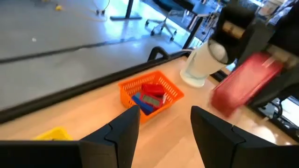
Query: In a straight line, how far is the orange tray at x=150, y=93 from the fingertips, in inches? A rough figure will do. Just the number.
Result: 12
